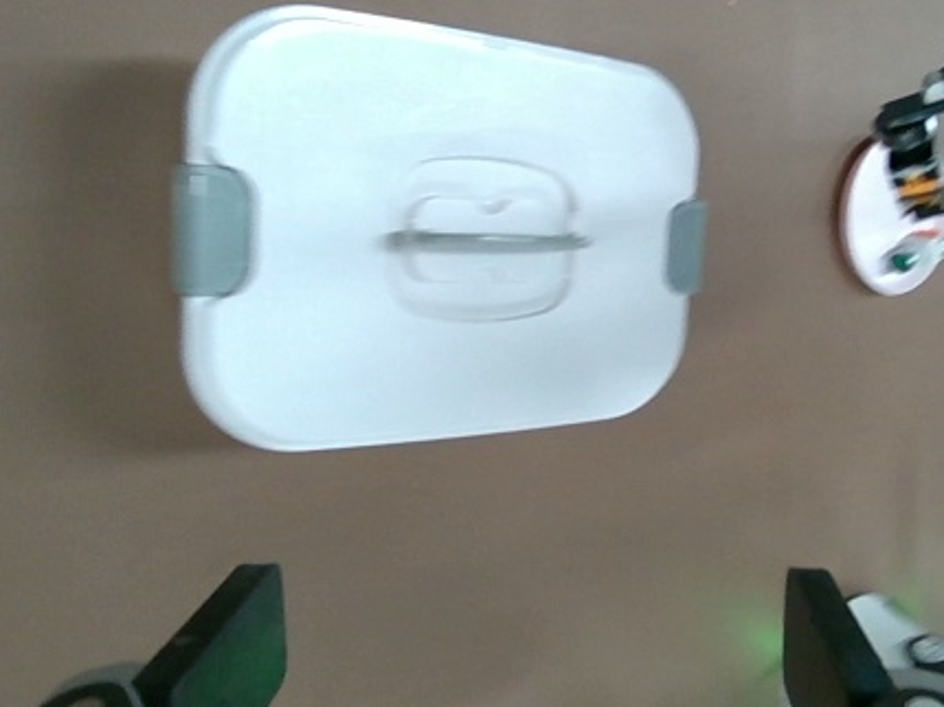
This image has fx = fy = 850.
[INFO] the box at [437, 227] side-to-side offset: 3.0 in left.
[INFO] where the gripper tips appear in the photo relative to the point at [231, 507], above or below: Below.
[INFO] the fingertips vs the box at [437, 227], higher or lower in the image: Lower.
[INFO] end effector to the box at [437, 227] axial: 13.2 in.
